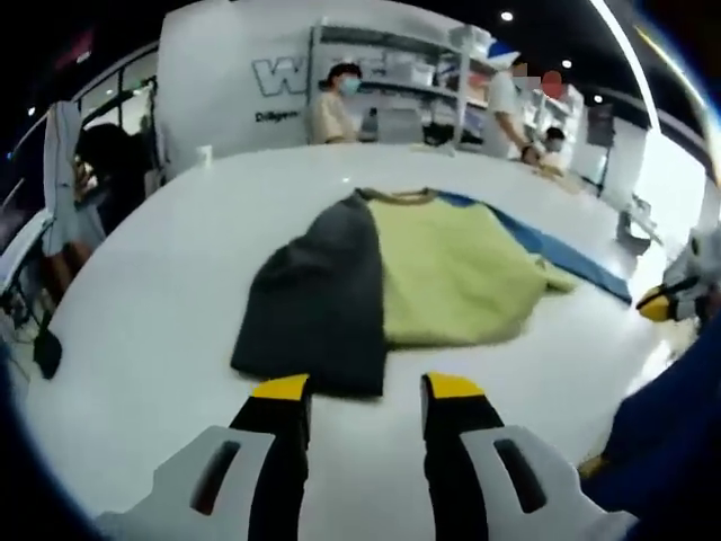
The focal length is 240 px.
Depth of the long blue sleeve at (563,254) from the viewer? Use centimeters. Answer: 30.9
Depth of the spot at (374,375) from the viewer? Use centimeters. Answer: 14.3
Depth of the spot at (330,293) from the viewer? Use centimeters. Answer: 19.6
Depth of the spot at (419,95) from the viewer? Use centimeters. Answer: 230.8
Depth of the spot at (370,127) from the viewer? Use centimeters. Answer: 216.1
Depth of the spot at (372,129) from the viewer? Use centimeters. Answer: 215.6
